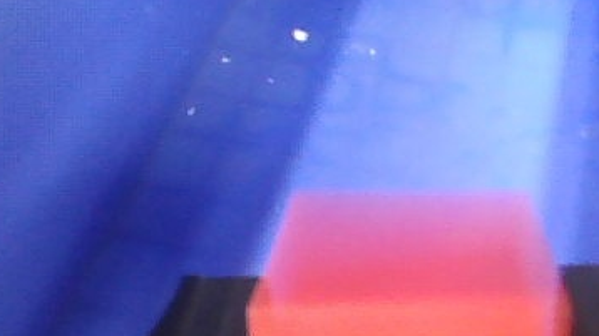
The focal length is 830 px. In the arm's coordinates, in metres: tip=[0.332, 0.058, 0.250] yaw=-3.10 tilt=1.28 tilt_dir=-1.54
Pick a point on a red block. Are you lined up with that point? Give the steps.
Red block: at (410, 320)
Going straight down, the gripper lands at: (404, 307)
Gap right in the picture ≈ -0.001 m
Gap up in the picture ≈ -0.020 m
Picture right, in the arm's axes = (cos(yaw), sin(yaw)) = (cos(-3.10), sin(-3.10)) = (-0.999, -0.042)
Picture up, in the arm's axes = (-sin(yaw), cos(yaw)) = (0.042, -0.999)
Move = gap right · picture right + gap up · picture up = -0.001 · (-0.999, -0.042) + (-0.020) · (0.042, -0.999) = (0.000, 0.020) m
Target = tip + move = (0.332, 0.058) + (0.000, 0.020) = (0.332, 0.078) m
Distance to move = √(0.000² + 0.020²) = 0.02000 m
Lined up (within 0.02 m)? 0.02000 ≥ 0.02, so no
